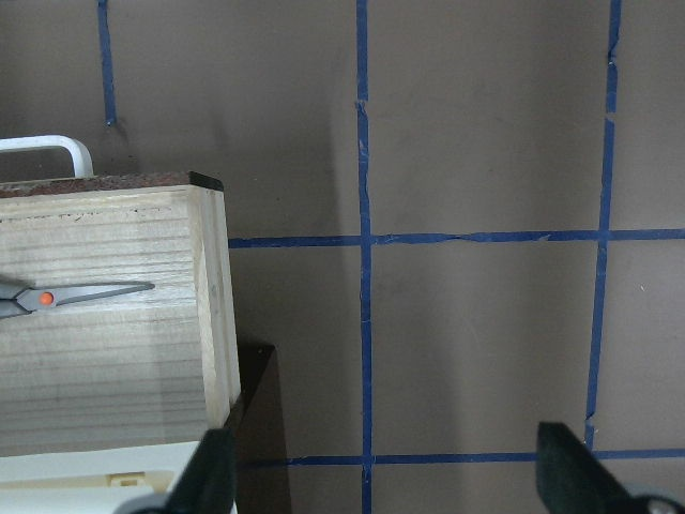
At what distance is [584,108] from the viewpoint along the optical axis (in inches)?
18.82

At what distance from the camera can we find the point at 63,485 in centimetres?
27.5

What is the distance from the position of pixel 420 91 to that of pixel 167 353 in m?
0.327

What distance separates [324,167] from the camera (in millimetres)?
489

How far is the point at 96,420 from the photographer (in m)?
0.399

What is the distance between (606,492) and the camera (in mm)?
110

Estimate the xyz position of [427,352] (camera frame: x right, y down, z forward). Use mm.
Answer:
(86, 100, 519)

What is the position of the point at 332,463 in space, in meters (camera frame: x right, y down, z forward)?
(-0.013, 0.223, 0.539)

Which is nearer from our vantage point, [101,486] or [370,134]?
[101,486]

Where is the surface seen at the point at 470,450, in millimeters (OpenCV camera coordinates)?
(135, 208, 537)

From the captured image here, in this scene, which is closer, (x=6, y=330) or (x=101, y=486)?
(x=101, y=486)

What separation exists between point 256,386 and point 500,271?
0.265 metres

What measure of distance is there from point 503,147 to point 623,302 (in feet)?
0.666

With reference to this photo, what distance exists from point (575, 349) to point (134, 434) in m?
0.428

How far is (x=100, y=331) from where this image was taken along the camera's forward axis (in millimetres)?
393

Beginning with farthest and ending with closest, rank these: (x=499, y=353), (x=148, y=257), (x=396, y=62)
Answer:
(x=499, y=353) → (x=396, y=62) → (x=148, y=257)

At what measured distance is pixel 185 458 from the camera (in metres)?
0.290

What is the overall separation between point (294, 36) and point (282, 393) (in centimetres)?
35.7

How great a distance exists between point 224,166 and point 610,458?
51.3 centimetres

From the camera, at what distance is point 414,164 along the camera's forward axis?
0.487m

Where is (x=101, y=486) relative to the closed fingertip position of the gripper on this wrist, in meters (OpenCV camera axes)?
(-0.146, 0.069, 0.112)

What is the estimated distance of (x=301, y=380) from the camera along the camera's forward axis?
52.5 centimetres

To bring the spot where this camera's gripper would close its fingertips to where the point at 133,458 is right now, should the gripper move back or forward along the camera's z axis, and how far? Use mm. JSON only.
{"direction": "forward", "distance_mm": 136}

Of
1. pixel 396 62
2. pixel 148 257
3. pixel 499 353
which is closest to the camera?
pixel 148 257

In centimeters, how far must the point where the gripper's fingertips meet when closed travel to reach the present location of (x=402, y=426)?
39.6

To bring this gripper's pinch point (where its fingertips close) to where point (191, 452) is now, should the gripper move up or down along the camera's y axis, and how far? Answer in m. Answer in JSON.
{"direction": "down", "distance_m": 0.059}
